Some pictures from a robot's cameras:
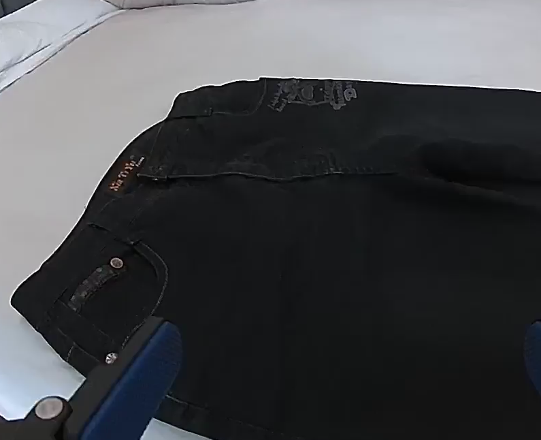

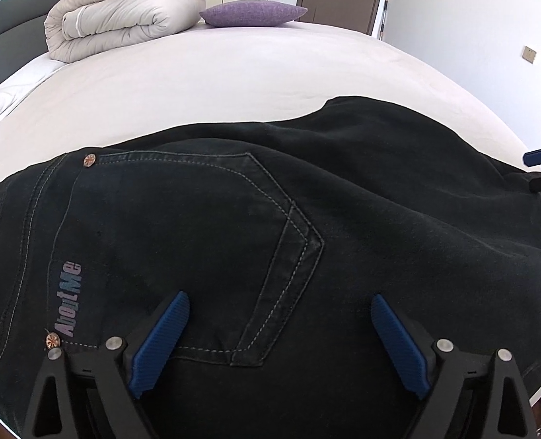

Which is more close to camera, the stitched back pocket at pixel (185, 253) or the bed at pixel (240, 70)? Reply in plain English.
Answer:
The stitched back pocket, it seems.
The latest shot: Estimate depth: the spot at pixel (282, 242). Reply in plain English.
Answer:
Somewhere near 11.8 cm.
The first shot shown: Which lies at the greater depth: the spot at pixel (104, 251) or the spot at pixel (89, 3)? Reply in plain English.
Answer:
It would be the spot at pixel (89, 3).
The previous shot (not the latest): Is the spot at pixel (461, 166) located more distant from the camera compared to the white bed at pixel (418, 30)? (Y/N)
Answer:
N.
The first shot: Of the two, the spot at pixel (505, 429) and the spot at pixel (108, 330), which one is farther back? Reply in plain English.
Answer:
The spot at pixel (108, 330) lies farther out.
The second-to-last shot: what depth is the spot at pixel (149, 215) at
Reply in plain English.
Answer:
About 35.5 cm from the camera.
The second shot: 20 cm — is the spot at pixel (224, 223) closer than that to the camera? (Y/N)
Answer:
Y.
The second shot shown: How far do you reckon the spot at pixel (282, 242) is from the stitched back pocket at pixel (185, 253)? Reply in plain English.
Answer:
I get 4.9 cm.
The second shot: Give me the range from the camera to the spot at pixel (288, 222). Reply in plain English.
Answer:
Roughly 12.3 cm from the viewpoint.
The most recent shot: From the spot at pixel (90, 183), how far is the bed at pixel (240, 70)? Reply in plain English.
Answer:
About 31.2 cm.
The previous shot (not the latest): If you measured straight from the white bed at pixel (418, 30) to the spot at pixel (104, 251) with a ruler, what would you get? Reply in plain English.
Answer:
I get 71.3 cm.
